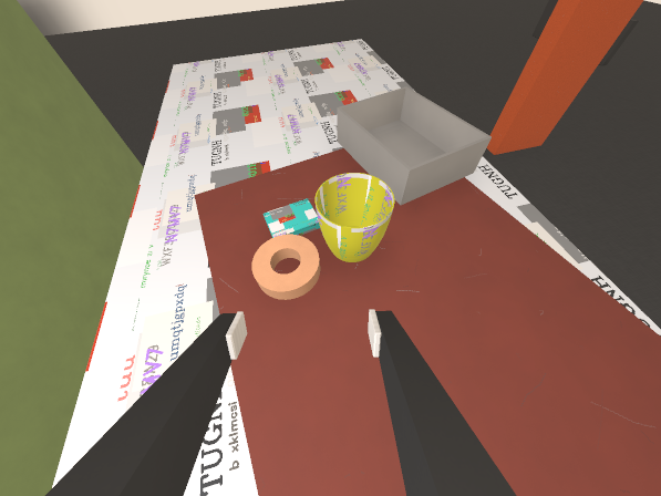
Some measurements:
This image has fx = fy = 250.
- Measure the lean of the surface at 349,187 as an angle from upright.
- 4 deg
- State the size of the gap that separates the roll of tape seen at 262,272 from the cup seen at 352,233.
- 0.012m
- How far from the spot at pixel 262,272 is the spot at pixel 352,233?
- 0.102m
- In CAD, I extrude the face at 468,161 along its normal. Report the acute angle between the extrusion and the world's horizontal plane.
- 0 deg
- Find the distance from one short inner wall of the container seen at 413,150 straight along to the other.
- 0.161m
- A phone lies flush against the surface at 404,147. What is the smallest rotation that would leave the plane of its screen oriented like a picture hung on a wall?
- 90 deg
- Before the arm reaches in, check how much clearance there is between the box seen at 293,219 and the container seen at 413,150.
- 0.104m
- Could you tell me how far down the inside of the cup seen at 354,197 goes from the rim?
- 0.070m
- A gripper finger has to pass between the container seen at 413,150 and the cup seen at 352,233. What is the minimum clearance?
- 0.053m
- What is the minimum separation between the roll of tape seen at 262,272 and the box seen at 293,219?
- 0.004m
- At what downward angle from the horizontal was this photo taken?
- 55 deg
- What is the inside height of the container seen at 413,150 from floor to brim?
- 0.051m
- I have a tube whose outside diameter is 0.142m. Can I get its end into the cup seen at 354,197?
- No
